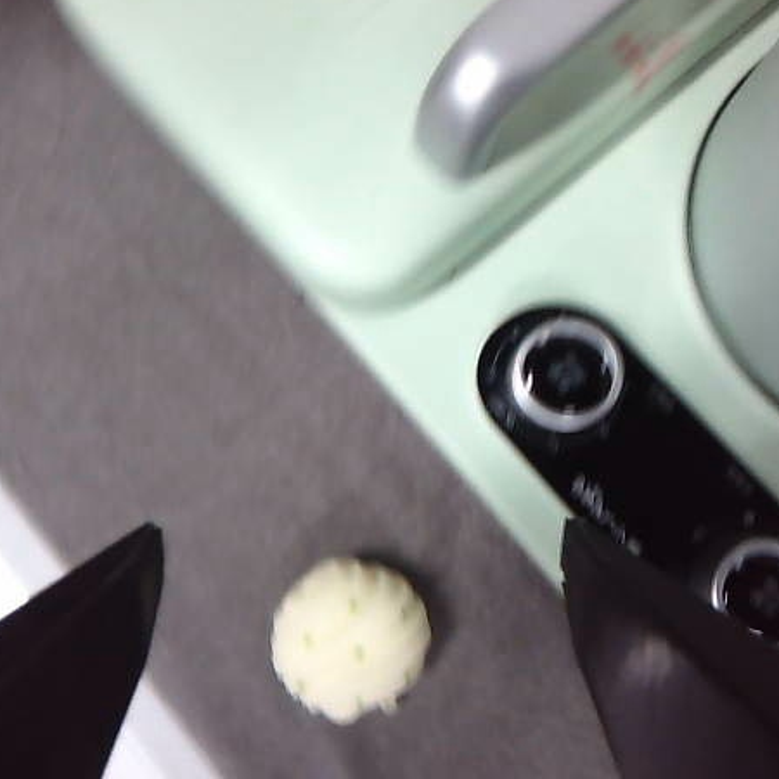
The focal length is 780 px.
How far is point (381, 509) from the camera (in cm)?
30.7
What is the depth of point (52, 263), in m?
0.329
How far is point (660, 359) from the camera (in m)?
0.250
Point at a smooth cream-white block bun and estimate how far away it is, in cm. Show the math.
Pixel: (350, 630)
Edges: (314, 710), (385, 568)
Apparent size = √((385 - 314)² + (710 - 568)²) = 159 px
Physical size ≈ 5.4 cm
Depth = focal length × physical size / apparent size = 780 × 5.4 / 159 = 26.5 cm
